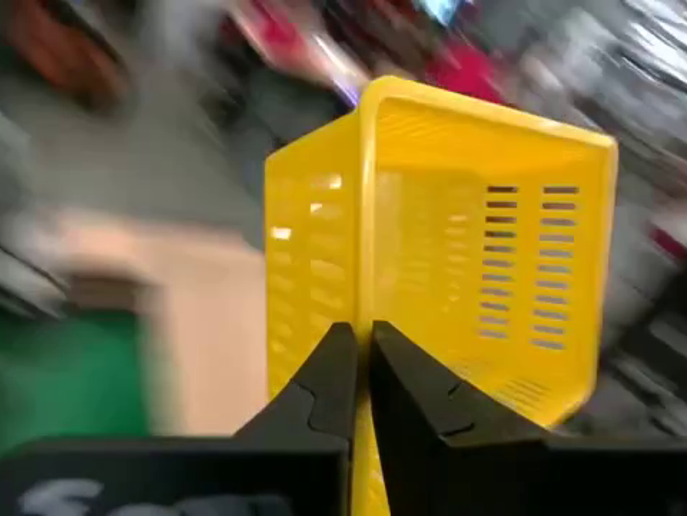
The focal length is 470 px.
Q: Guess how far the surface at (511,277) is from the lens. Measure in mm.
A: About 206 millimetres
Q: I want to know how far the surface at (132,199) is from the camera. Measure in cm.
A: About 187.3 centimetres
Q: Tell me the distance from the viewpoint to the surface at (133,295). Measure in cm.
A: About 52.5 centimetres
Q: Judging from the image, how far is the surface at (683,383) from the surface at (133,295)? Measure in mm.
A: About 2430 millimetres
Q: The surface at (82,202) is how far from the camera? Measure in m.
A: About 1.724 metres
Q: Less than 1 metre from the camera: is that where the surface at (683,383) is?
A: No
